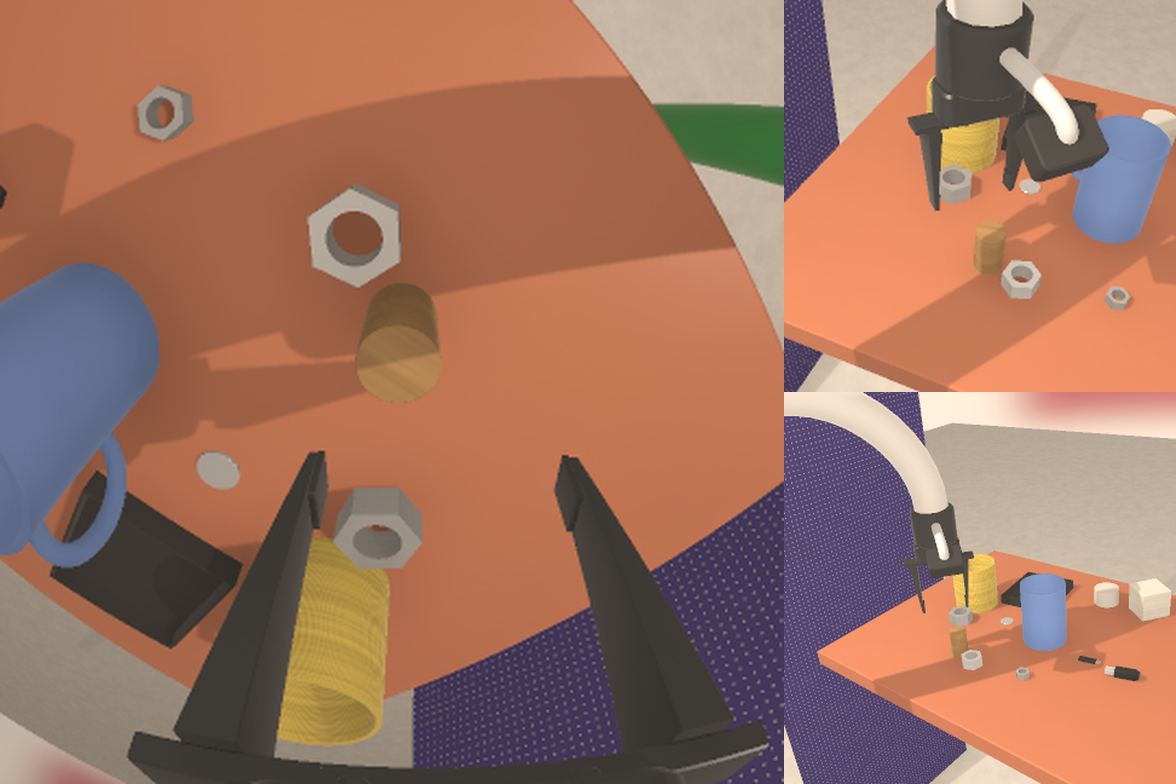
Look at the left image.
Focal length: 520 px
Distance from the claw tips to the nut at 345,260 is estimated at 9 cm.
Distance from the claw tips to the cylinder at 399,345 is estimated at 4 cm.
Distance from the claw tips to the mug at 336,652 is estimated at 13 cm.
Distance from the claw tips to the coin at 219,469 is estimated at 15 cm.
